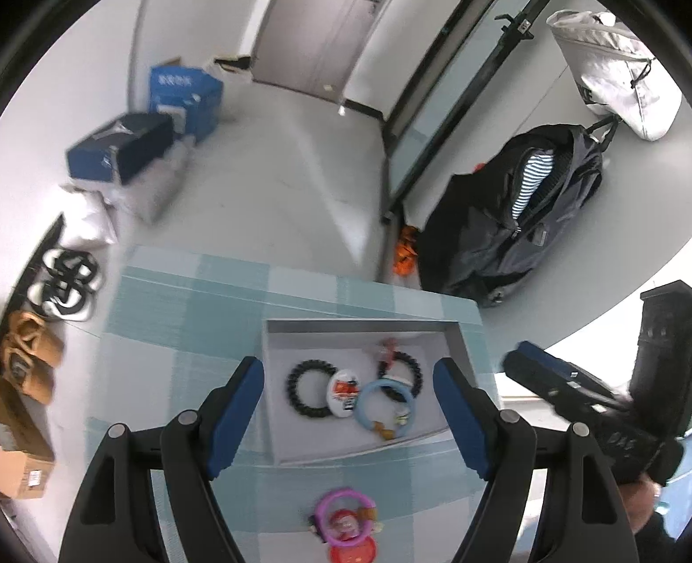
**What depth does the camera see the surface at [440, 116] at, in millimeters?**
893 millimeters

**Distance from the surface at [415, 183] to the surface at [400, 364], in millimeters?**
879 millimeters

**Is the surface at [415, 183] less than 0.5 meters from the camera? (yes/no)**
no

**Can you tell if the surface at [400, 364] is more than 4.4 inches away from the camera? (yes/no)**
yes

